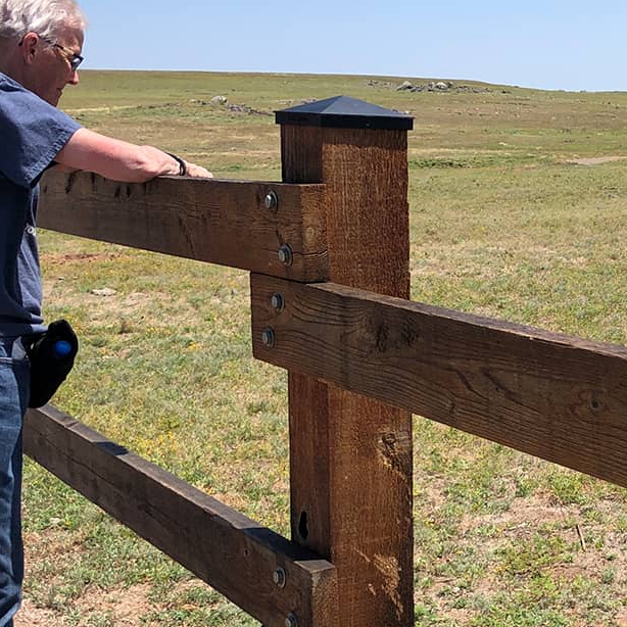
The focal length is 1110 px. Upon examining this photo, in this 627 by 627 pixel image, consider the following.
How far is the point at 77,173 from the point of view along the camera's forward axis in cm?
308

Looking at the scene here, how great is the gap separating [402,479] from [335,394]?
0.26m

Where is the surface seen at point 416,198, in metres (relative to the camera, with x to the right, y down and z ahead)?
(2.26, -2.53, 24.33)

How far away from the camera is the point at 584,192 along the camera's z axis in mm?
24253

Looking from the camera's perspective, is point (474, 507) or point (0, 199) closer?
point (0, 199)

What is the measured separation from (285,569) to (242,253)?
68cm

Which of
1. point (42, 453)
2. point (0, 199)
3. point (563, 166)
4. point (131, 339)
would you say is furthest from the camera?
point (563, 166)

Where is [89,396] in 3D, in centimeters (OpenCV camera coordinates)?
(-164, 61, 818)

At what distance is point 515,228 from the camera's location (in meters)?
18.0

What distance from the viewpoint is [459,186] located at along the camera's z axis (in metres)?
27.0

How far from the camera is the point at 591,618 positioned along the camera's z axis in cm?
448

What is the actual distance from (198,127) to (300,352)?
62440mm

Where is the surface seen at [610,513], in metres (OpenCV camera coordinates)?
(1.54, 1.04, 5.66)

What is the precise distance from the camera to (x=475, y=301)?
38.5 feet

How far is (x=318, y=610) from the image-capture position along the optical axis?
228 centimetres

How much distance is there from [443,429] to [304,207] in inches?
208

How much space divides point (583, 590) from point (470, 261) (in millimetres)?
10041

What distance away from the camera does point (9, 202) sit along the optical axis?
9.28ft

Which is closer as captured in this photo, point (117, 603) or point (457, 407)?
point (457, 407)

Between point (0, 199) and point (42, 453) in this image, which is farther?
point (42, 453)

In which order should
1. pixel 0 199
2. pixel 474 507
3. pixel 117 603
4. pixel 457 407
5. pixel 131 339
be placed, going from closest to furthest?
pixel 457 407, pixel 0 199, pixel 117 603, pixel 474 507, pixel 131 339

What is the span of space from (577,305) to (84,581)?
730 cm

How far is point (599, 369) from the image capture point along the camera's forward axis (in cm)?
160
